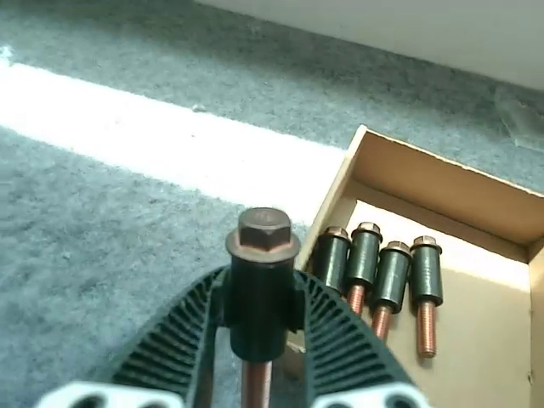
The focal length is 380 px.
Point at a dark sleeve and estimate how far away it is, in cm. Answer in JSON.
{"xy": [257, 314], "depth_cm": 11.1}
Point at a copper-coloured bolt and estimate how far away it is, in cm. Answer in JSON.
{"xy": [263, 231], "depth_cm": 10.3}
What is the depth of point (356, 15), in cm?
40.5
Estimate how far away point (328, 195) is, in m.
0.213
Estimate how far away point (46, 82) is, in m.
0.313
